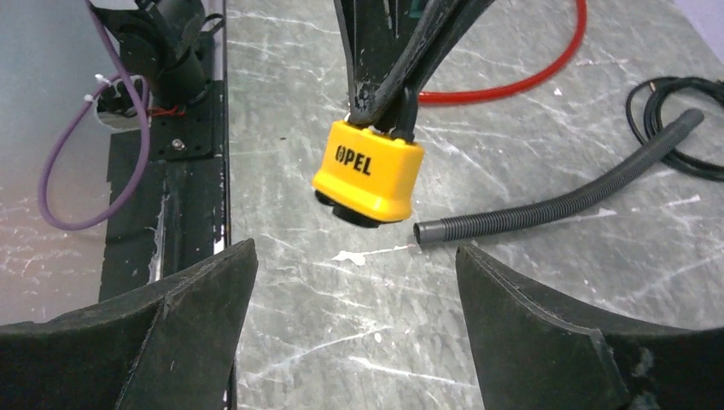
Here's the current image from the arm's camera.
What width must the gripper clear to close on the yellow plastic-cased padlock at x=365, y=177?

4.5 centimetres.

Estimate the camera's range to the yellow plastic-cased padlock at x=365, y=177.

16.2 centimetres.

